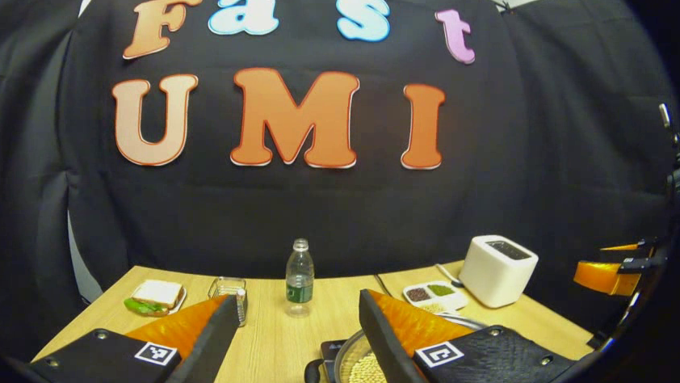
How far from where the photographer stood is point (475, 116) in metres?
0.839

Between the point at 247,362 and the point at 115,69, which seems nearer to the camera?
the point at 247,362

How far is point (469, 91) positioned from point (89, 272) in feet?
5.416

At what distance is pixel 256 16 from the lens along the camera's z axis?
0.615 metres

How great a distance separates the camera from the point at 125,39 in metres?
0.494

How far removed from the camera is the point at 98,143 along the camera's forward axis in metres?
0.587

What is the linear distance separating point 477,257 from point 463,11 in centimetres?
102.7

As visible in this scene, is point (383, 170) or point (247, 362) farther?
point (383, 170)

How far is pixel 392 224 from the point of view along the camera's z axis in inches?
34.22

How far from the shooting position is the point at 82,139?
0.544 meters

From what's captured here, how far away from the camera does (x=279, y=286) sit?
0.691 meters

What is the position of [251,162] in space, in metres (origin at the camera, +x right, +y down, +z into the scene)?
(-0.263, -0.096, 0.735)

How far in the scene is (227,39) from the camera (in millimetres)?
613

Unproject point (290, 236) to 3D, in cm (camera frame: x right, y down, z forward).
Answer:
(-15.6, 16.6, 81.2)

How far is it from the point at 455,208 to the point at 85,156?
1379 mm

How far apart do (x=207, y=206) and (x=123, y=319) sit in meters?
0.486

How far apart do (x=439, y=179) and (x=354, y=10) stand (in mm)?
712

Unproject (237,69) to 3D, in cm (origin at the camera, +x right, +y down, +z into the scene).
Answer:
(-29.8, -41.7, 65.3)

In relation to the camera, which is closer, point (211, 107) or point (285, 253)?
point (211, 107)

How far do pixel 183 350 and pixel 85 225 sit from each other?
986 millimetres

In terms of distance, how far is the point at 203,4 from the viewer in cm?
54.5
